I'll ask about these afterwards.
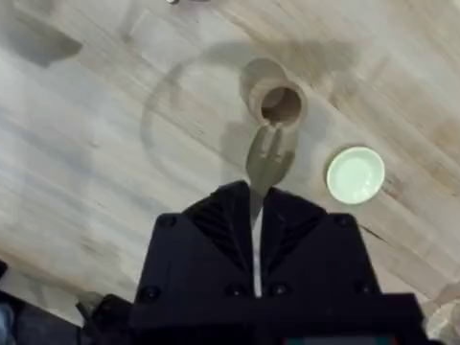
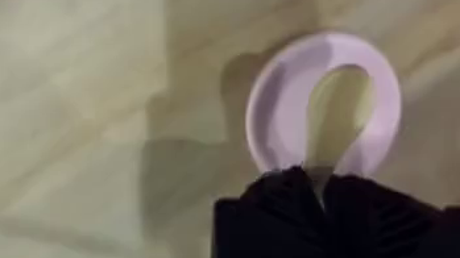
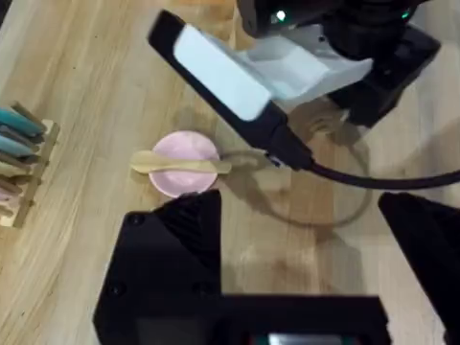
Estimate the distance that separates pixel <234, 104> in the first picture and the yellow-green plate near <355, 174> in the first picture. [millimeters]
188 mm.
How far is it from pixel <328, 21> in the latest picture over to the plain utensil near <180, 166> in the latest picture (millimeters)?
202 mm.
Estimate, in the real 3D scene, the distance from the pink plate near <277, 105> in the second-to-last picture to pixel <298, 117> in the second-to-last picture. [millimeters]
13 mm.
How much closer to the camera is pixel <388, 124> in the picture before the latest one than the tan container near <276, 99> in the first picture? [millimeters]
144 mm.
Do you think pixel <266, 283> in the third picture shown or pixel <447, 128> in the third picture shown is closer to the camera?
Pixel <266, 283> in the third picture shown.
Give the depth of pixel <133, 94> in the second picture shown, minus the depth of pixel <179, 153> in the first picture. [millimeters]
-213 mm.
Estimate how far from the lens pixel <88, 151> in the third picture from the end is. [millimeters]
431 mm.
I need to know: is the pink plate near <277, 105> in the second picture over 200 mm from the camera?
Yes.
